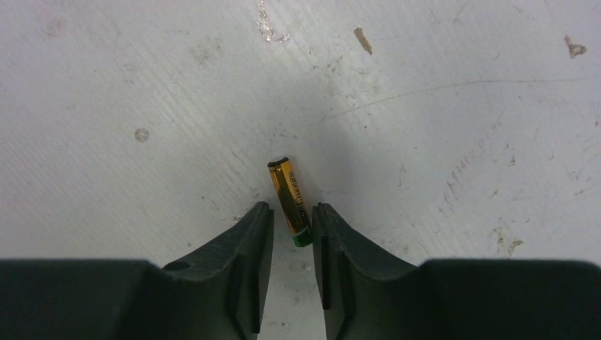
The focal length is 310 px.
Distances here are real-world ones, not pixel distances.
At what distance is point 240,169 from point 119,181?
0.060 meters

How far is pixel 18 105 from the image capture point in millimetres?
142

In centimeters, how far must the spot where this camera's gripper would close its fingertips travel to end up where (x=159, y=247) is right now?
7.2

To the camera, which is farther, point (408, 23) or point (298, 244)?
point (298, 244)

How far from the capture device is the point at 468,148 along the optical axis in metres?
0.143

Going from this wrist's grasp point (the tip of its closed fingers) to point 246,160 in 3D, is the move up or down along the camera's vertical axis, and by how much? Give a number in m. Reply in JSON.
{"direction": "up", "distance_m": 0.022}

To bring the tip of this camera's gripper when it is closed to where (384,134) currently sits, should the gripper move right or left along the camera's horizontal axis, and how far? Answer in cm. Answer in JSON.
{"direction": "right", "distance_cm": 4.3}

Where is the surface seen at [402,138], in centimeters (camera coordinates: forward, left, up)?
(14.2, -4.8, 1.4)

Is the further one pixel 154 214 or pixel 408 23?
pixel 154 214

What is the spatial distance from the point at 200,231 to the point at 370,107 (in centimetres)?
10.2

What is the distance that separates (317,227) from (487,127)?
91 millimetres

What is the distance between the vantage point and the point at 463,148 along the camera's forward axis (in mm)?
143

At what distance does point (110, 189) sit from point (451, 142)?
0.166 meters

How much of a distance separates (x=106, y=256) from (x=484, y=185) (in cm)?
19.3

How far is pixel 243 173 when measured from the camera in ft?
0.483

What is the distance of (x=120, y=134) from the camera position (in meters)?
0.144

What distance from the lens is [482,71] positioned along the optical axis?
135 mm

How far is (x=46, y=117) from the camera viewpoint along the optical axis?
143mm

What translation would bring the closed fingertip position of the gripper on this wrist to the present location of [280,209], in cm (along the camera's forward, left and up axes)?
(0.2, 0.6, -0.1)

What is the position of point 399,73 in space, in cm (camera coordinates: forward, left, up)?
(13.6, -4.5, 4.3)

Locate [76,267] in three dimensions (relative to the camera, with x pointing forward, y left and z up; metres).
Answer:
(0.033, 0.024, -0.011)

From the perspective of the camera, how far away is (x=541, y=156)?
0.143 metres

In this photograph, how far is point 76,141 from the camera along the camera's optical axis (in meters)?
0.145
